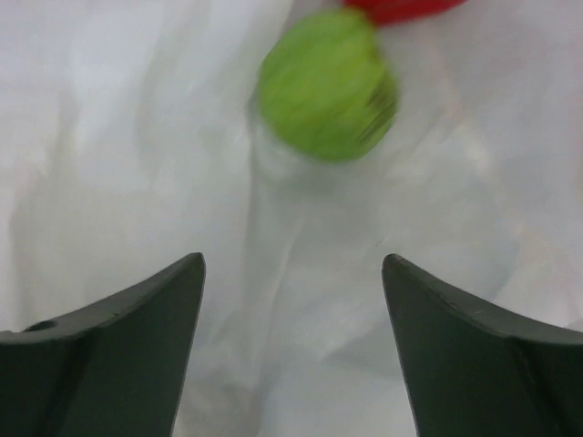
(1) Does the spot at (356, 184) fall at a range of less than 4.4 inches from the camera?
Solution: nope
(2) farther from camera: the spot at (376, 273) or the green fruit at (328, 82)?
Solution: spot at (376, 273)
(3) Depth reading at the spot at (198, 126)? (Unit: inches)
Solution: 9
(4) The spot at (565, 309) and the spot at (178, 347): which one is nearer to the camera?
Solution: spot at (178, 347)
